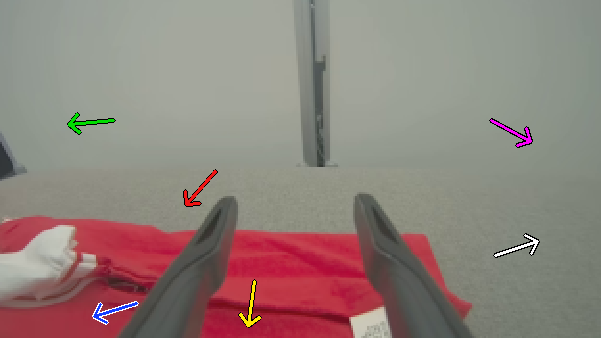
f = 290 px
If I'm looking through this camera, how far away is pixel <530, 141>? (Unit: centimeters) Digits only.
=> 65.6
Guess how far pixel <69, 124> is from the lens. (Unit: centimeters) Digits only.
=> 81.6
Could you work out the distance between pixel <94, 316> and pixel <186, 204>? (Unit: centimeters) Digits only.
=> 16.7
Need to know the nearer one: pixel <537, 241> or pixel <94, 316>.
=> pixel <94, 316>
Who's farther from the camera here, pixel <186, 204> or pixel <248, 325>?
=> pixel <186, 204>
